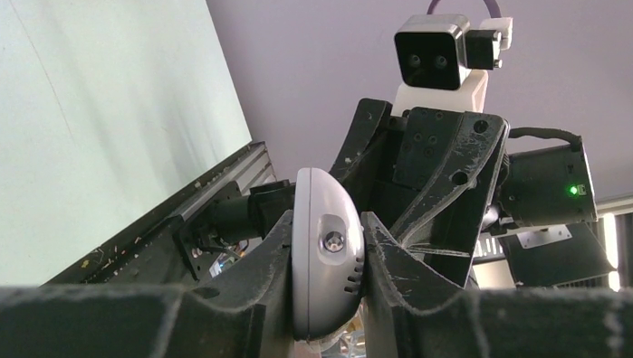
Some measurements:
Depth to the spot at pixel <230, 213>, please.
About 54.0 cm.
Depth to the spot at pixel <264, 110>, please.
About 82.3 cm.
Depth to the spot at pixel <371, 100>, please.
About 25.1 cm.
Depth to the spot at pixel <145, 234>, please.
About 43.8 cm.
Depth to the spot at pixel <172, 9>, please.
About 59.6 cm.
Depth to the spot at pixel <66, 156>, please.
About 35.5 cm.
